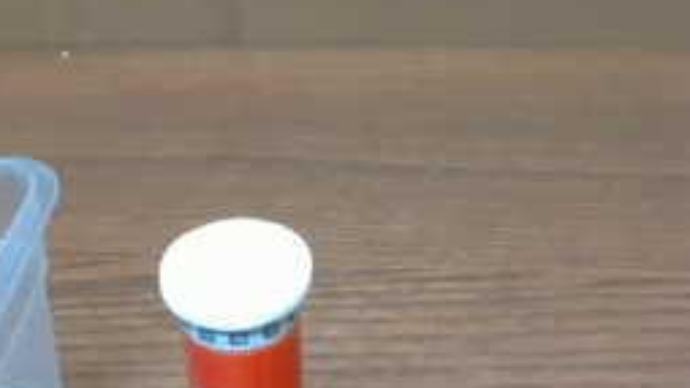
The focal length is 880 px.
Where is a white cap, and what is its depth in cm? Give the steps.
Location: (234, 269)
Edges: (161, 274), (311, 274)
Size in the image = 311 − 161 = 150 px
Actual size ≈ 3.3 cm
Depth = focal length × actual size / size in the image = 880 × 3.3 / 150 = 19.4 cm
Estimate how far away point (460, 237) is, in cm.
42.9
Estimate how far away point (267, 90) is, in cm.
57.9
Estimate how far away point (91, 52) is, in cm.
64.8
